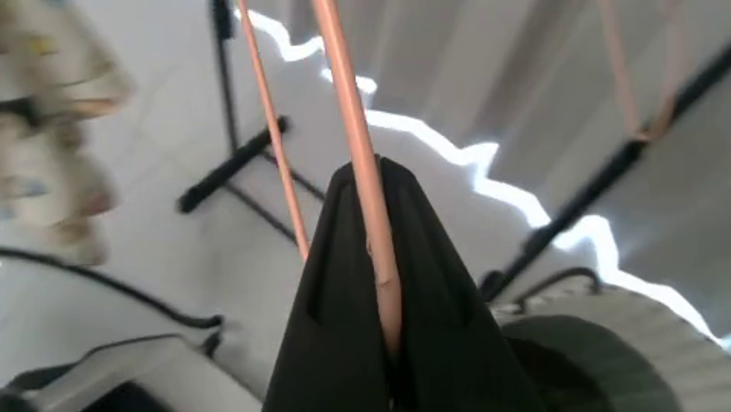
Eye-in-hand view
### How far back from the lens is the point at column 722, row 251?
114.4 cm

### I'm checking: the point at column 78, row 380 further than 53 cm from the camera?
yes

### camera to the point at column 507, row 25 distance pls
108.8 cm

